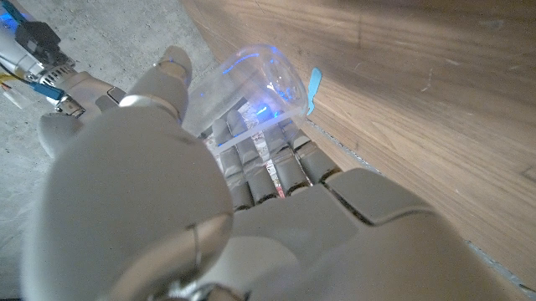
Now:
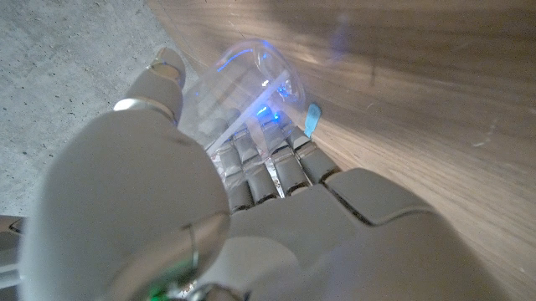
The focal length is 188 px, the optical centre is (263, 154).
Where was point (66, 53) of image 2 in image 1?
[85, 18]
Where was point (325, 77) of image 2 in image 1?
[325, 42]
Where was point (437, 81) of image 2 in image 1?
[398, 42]
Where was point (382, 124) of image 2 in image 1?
[366, 81]
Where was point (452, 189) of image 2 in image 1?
[412, 130]
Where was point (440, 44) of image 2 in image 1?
[398, 14]
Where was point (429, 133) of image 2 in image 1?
[396, 84]
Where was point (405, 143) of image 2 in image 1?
[382, 95]
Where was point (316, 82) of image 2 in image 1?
[319, 47]
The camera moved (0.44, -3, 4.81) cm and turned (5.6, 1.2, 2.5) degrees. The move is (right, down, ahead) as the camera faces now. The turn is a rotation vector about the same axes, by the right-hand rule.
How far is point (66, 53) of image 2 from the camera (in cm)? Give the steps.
Match in image 1: (85, 18)
Lens distortion: small, but non-square pixels can throw off triangulation
Depth by eye ≈ 55.5 cm
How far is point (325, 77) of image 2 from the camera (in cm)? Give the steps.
Match in image 1: (325, 42)
Lens distortion: small, but non-square pixels can throw off triangulation
Depth by eye ≈ 15.1 cm
